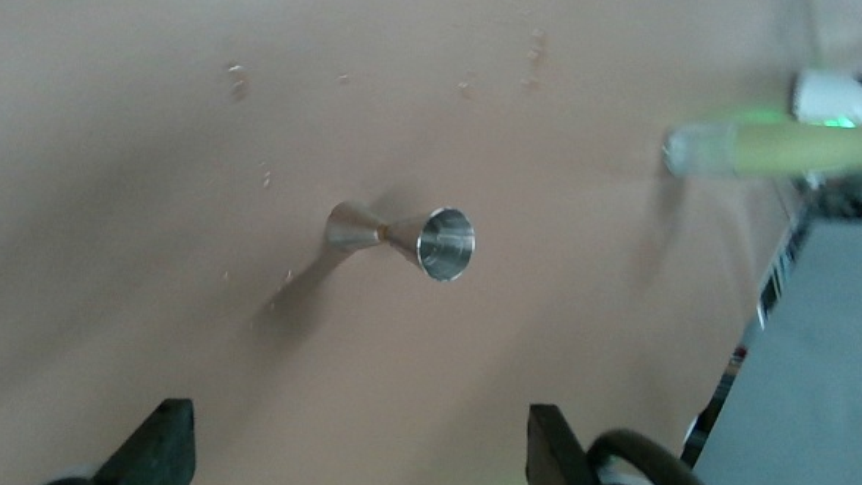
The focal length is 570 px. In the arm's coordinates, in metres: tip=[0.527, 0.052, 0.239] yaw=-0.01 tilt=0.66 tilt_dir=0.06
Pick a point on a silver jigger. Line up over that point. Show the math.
Silver jigger: pixel (437, 241)
Spot straight below the gripper: (143, 305)
Gap right in the image: about 0.160 m
Gap up in the image: about 0.037 m
Image right, in the arm's axes = (cos(yaw), sin(yaw)) = (cos(-0.01), sin(-0.01)) = (1.000, -0.010)
Image up, in the arm's axes = (-sin(yaw), cos(yaw)) = (0.010, 1.000)
Move = gap right * image right + gap up * image up = 0.160 * (1.000, -0.010) + 0.037 * (0.010, 1.000) = (0.160, 0.035) m
Target = tip + move = (0.527, 0.052) + (0.160, 0.035) = (0.687, 0.087) m
Distance to move = sqrt(0.160^2 + 0.035^2) = 0.164 m
Lined up before moving (within 0.02 m)? 0.164 >= 0.02, so no
